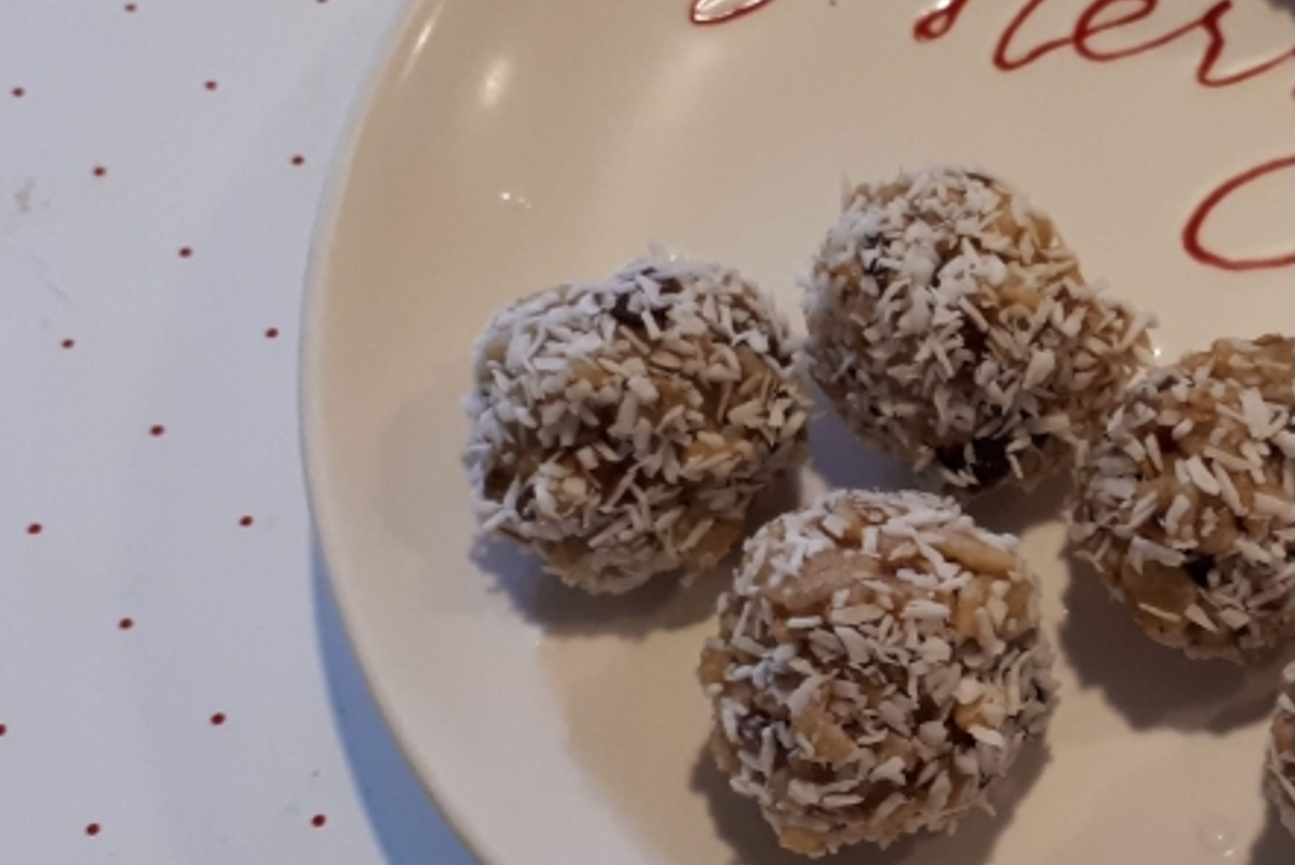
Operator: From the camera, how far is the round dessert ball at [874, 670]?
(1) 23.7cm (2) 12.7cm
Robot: 1
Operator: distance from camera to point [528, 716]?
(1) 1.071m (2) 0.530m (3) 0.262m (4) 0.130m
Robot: 3
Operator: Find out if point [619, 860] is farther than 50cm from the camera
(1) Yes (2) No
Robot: 2
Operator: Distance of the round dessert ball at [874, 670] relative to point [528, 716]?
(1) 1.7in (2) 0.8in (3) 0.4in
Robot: 1
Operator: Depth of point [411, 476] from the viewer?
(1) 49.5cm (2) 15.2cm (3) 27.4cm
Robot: 3
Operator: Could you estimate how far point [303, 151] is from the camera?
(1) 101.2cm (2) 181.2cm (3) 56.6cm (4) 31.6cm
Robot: 4
